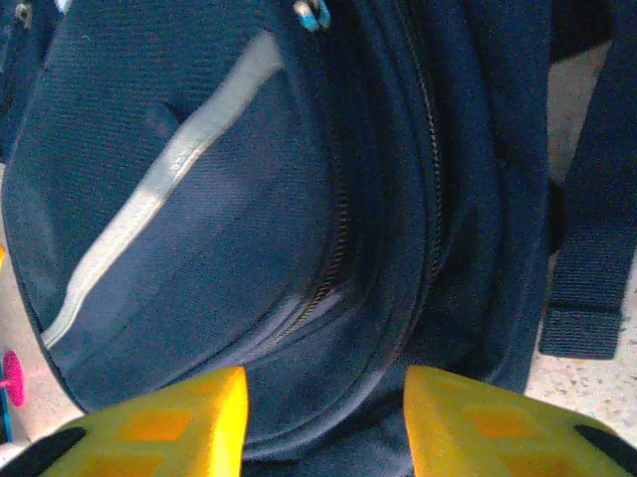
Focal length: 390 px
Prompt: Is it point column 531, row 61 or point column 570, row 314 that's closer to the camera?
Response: point column 531, row 61

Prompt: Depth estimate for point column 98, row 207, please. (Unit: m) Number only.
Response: 0.162

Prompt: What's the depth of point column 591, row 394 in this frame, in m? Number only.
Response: 0.136

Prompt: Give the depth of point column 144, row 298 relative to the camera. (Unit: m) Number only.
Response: 0.146

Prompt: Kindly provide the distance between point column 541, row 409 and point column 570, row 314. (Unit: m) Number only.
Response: 0.077

